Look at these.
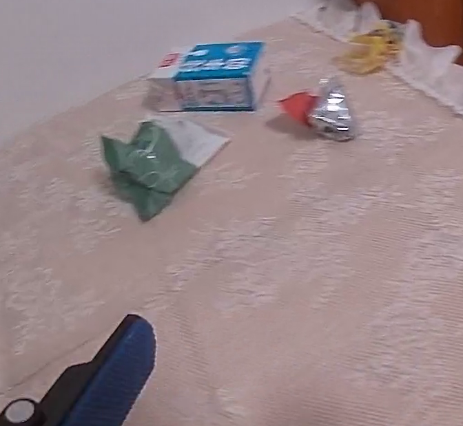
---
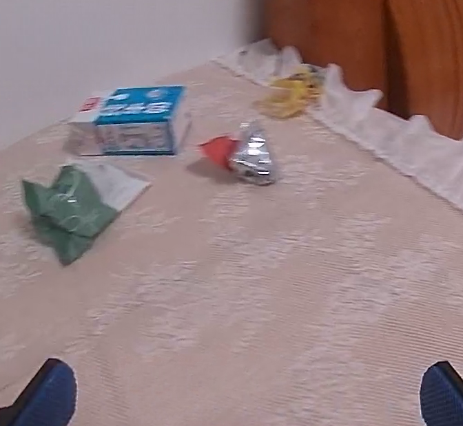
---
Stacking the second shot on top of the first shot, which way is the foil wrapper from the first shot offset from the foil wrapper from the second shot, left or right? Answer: right
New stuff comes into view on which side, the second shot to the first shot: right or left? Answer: left
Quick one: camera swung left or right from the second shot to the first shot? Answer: left
